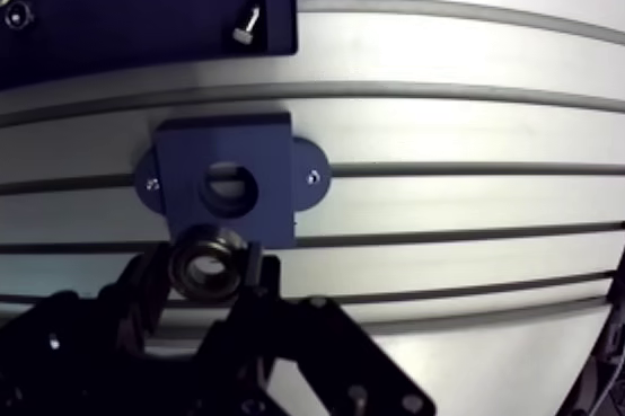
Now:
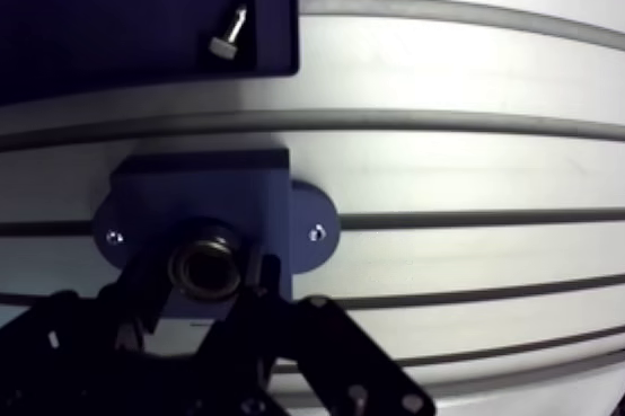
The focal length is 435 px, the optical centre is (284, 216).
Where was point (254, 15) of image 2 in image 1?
[265, 11]
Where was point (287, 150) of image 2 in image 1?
[289, 113]
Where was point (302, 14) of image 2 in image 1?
[299, 11]
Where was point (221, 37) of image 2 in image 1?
[241, 28]
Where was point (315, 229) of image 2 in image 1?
[311, 174]
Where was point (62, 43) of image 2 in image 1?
[115, 32]
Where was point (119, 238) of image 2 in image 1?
[157, 186]
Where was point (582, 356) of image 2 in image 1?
[552, 301]
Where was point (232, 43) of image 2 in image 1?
[249, 32]
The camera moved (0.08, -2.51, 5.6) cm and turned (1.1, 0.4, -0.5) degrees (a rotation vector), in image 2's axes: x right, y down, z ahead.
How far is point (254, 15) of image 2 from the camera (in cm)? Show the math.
Same point in image 1: (265, 11)
Lens distortion: too large to triangulate
Depth by eye ≈ 13.9 cm
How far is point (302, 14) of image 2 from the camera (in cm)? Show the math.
Same point in image 1: (299, 11)
Lens distortion: too large to triangulate
Depth by eye ≈ 16.3 cm
